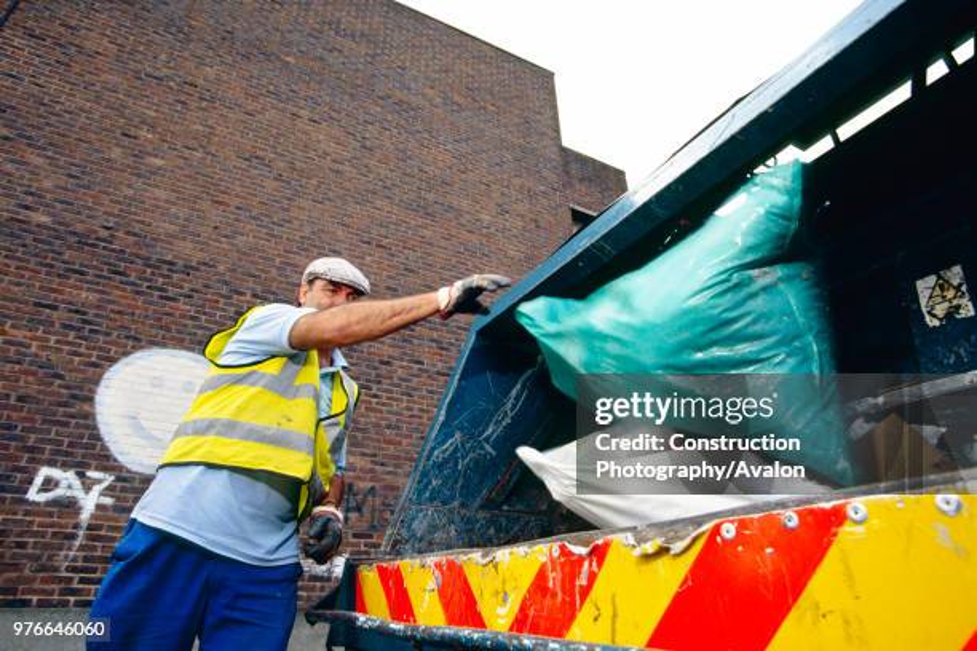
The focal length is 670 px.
1. how about the work glove at (468,294), is it farther than 0.84 metres from the camera
Yep.
2. how about the surface at (763,299), is it farther than 3 metres from the camera
Nope.
3. how about the white t-shirt, is it farther than 2 metres from the camera
Nope.
